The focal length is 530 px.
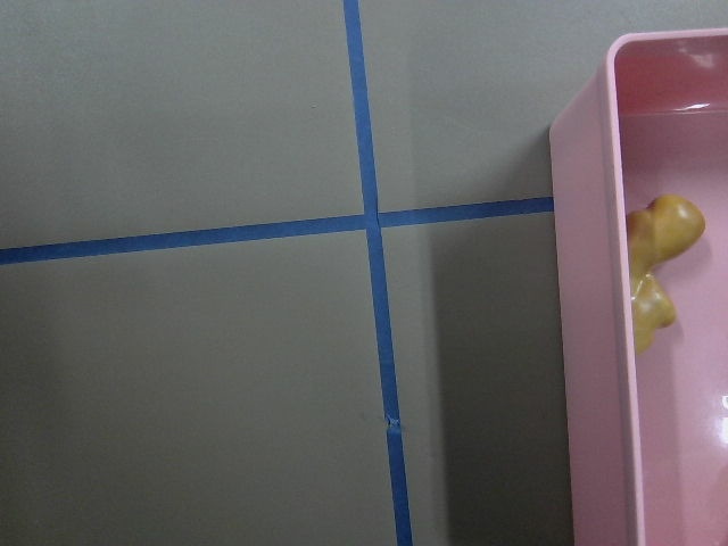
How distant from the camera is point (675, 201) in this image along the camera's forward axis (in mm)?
321

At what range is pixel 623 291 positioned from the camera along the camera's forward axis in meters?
0.247

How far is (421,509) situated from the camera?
1.143 feet

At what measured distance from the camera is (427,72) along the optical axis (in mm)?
350

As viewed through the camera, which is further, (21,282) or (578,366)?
(21,282)

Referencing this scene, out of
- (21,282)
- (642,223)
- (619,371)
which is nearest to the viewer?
(619,371)

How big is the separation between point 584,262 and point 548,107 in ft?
0.384

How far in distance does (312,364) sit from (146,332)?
111mm

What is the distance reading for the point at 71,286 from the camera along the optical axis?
0.346m

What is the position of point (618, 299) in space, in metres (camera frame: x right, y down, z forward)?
(0.121, 0.011, 0.252)

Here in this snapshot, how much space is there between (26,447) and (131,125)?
22.2 cm

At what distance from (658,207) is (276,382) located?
0.860 feet

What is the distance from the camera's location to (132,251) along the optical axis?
347 millimetres

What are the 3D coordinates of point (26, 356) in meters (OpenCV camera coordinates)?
(-0.221, 0.053, 0.346)

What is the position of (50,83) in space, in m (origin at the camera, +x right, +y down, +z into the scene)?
(-0.206, -0.127, 0.346)

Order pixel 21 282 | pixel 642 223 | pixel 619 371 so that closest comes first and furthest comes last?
pixel 619 371, pixel 642 223, pixel 21 282

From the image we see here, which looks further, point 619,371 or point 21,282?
point 21,282

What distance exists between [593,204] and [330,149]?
0.543ft

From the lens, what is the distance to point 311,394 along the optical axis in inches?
13.70

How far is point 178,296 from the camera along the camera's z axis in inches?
13.66

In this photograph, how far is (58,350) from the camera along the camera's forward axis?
1.135 feet

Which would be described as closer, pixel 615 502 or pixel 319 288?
pixel 615 502

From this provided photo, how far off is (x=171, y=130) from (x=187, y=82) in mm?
33
